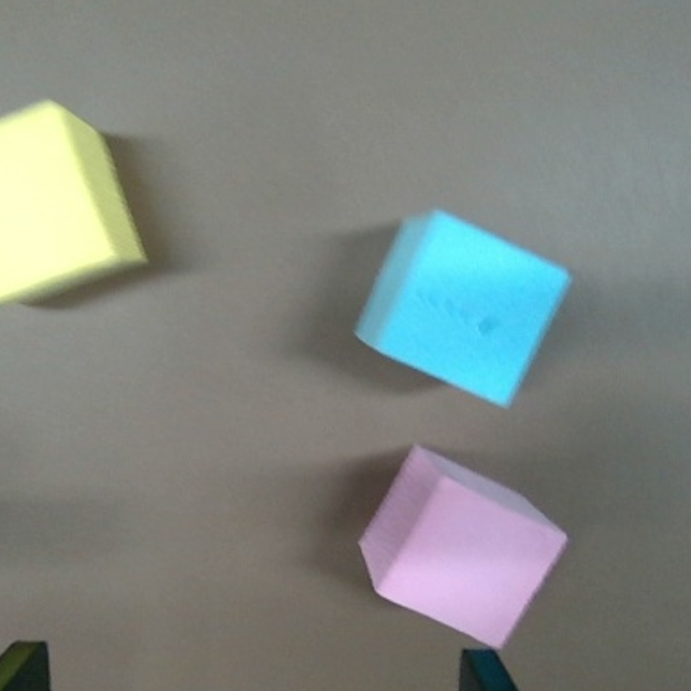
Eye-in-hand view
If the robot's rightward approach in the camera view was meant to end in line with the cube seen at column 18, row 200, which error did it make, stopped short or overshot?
Overshot
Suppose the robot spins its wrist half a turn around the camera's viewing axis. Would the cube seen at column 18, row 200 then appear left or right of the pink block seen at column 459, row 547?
Right
